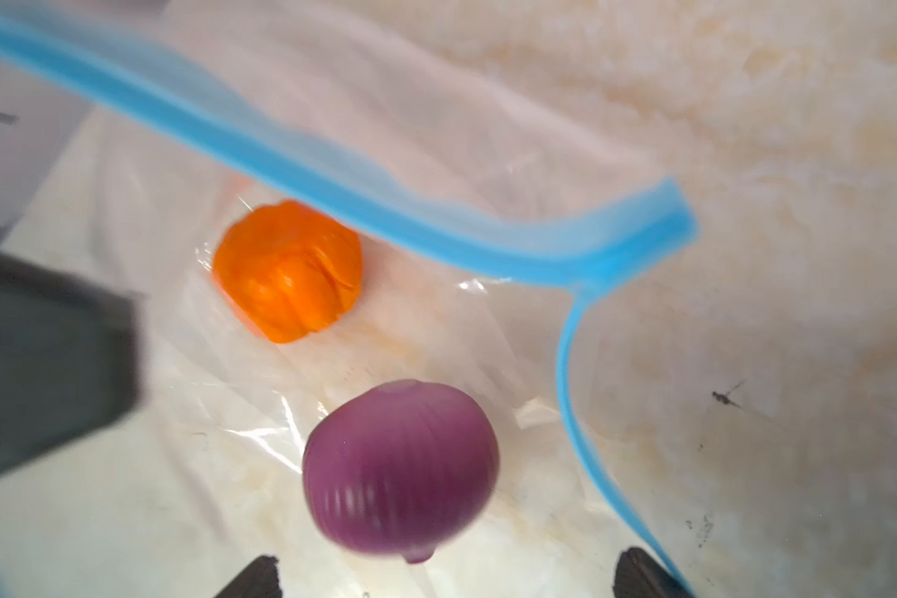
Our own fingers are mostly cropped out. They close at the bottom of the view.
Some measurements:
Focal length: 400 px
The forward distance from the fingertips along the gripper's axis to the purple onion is 4.6 centimetres.
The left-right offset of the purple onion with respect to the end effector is 1.4 centimetres to the left.
